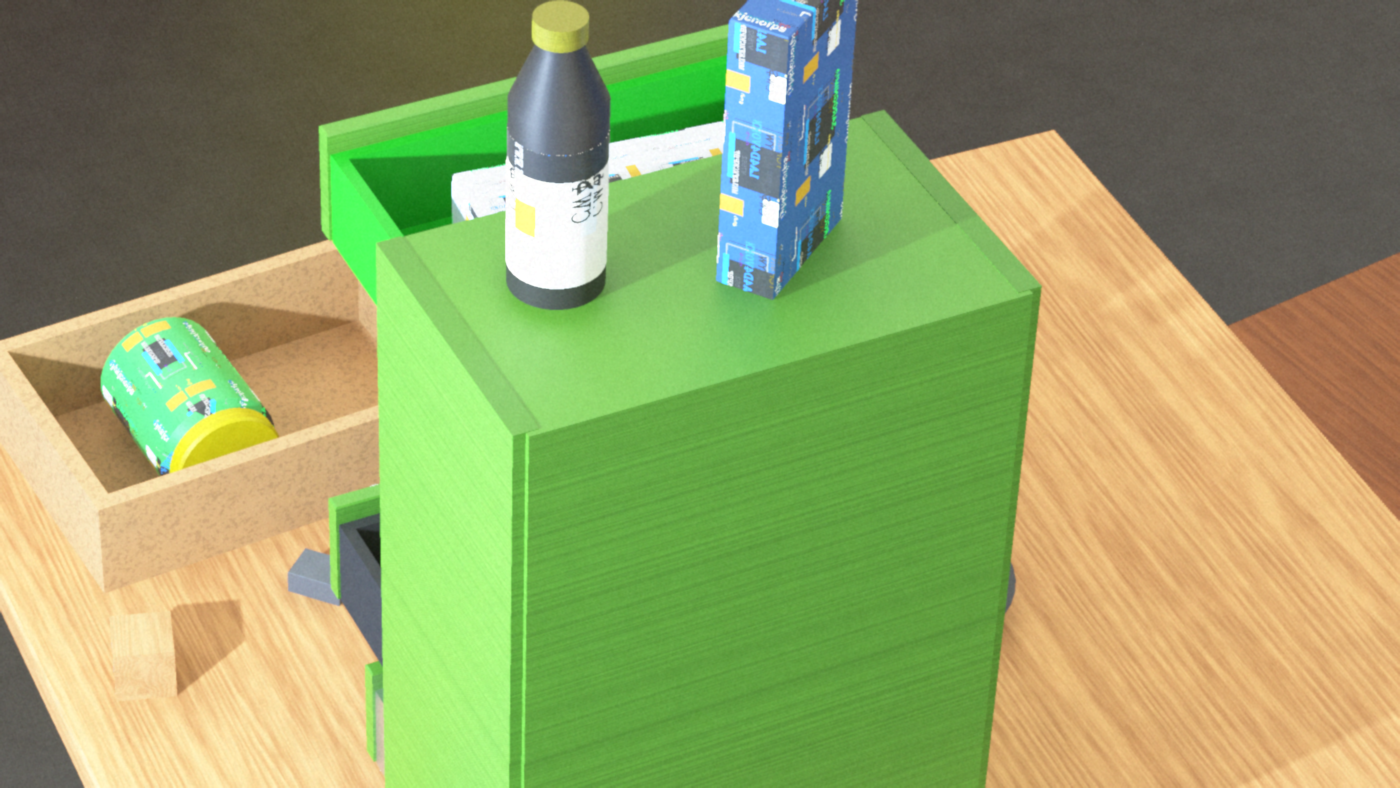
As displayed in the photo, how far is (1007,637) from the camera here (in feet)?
9.154

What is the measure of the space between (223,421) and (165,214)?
170.8 centimetres

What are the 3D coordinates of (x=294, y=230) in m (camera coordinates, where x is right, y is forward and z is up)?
(-0.443, 4.464, 0.179)

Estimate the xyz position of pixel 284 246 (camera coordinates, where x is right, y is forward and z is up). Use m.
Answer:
(-0.452, 4.441, 0.160)

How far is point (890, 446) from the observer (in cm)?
229.4

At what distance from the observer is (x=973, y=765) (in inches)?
98.43

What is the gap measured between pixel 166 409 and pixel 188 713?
0.236 m

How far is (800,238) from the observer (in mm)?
2267

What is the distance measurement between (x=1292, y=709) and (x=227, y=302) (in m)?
0.818

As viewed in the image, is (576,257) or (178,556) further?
(178,556)

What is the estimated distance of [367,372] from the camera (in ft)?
9.788

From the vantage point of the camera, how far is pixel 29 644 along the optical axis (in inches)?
108.29

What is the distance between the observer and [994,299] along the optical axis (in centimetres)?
226.7

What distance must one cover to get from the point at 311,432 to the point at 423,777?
0.412 metres

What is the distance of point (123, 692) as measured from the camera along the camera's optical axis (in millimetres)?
2705

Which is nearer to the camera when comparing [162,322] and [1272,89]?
[162,322]

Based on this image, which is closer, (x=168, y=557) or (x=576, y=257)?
(x=576, y=257)

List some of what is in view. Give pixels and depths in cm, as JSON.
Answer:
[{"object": "jar", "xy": [181, 396], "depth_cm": 282.2}, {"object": "block", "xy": [312, 577], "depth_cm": 278.5}]
